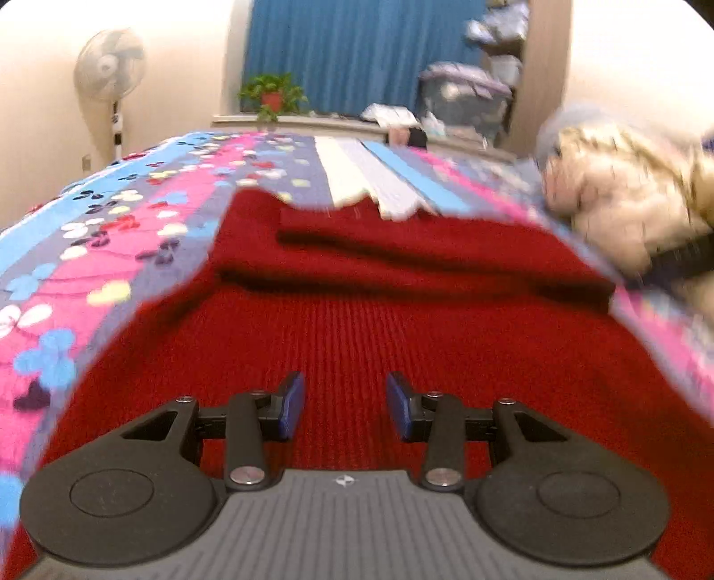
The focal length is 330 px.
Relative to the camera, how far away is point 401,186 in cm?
70.5

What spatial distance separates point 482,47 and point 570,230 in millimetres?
2323

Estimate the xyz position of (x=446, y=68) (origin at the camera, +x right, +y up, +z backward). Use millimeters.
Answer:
(659, 1538, -1764)

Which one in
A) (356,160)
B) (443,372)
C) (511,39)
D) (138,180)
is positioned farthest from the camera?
(511,39)

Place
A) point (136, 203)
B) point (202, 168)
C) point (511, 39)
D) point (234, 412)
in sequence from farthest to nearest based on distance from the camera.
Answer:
1. point (511, 39)
2. point (202, 168)
3. point (136, 203)
4. point (234, 412)

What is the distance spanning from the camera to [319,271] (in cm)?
26.2

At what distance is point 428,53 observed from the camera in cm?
203.6

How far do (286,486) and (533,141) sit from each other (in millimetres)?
2476

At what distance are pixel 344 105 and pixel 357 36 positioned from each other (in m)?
0.591

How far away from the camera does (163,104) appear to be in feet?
4.909

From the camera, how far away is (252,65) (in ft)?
6.506

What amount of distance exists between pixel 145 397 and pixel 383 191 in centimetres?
59.2

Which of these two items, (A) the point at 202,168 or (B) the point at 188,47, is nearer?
(A) the point at 202,168

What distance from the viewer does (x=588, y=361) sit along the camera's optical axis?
224 millimetres

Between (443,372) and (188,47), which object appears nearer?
(443,372)

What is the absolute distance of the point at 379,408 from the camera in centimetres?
17.5

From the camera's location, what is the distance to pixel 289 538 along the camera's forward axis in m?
0.043

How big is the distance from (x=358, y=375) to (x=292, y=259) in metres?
0.120

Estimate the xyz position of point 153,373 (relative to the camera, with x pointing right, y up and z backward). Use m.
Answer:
(-0.114, -0.044, -0.168)

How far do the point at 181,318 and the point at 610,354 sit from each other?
0.362m

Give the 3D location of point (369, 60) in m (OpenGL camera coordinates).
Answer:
(0.164, 1.798, -2.041)

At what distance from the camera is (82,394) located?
13.0 centimetres

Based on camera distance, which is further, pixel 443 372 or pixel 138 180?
pixel 138 180
